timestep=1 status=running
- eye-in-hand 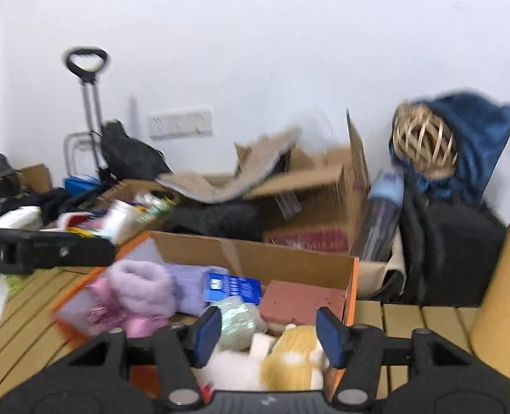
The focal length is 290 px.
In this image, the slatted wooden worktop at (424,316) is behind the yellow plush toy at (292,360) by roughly 97 mm.
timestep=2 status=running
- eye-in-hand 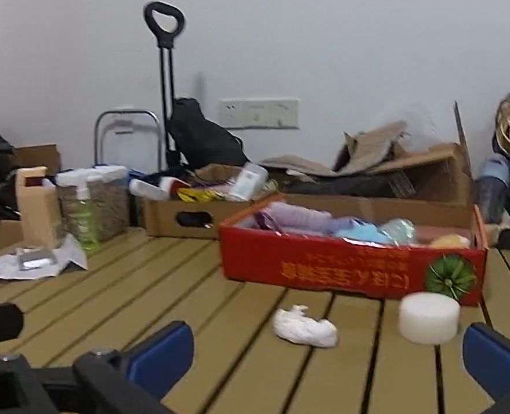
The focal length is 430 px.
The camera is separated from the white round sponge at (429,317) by 363 mm.
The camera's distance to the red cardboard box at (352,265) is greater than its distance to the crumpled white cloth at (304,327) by 82 mm.
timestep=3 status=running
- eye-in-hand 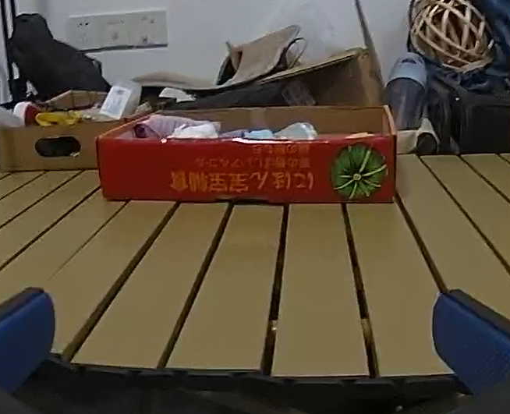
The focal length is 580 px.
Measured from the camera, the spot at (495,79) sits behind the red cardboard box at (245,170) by 487 mm.
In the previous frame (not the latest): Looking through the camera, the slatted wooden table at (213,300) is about 498 mm away.
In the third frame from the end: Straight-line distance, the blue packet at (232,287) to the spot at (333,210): 257 mm.
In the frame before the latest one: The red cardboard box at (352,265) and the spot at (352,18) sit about 911 mm from each other.
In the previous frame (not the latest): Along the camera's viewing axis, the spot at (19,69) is 1578 mm out.
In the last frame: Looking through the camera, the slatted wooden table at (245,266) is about 454 mm away.
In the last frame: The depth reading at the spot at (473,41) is 1114 mm.
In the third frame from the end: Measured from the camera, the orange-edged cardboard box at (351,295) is 271 mm away.
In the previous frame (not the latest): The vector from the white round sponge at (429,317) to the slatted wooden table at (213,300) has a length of 248 mm.
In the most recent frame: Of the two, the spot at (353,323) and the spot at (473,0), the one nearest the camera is the spot at (353,323).
